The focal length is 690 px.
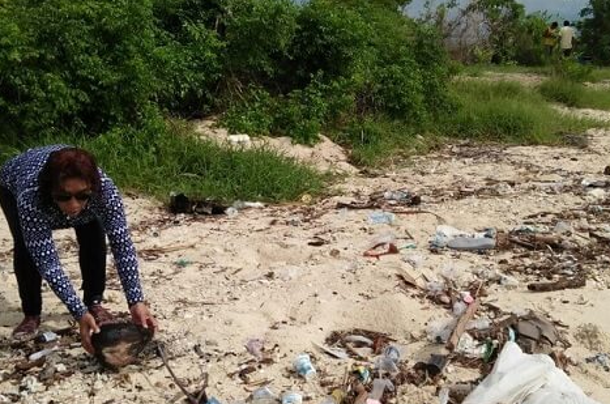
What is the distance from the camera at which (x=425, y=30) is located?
9.95 metres

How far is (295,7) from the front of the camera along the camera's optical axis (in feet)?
28.3

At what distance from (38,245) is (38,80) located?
4.11 m

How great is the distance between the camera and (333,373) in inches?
123

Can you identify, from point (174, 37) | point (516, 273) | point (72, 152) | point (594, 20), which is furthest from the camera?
point (594, 20)

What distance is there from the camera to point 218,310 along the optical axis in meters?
3.73

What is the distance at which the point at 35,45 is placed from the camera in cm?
644

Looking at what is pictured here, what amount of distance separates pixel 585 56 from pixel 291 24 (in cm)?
1598

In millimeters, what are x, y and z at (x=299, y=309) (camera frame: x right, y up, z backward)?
(-29, -581, -3767)

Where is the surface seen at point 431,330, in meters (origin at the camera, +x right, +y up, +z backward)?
(0.64, -0.64, -3.48)

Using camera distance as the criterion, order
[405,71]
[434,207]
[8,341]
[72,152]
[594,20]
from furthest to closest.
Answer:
[594,20] → [405,71] → [434,207] → [8,341] → [72,152]

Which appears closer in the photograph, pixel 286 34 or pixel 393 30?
pixel 286 34

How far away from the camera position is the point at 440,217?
5.44m

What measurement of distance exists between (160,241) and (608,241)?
10.4 feet

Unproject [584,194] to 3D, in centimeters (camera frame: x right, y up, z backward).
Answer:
(249, 7, -617)

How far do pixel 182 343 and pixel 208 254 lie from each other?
136 cm

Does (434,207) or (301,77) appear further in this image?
(301,77)

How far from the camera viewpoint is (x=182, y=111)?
327 inches

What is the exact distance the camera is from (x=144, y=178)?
628cm

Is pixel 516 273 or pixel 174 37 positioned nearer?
pixel 516 273

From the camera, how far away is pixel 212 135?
7.67 meters

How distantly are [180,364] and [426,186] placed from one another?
411 centimetres

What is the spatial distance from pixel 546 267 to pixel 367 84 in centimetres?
521
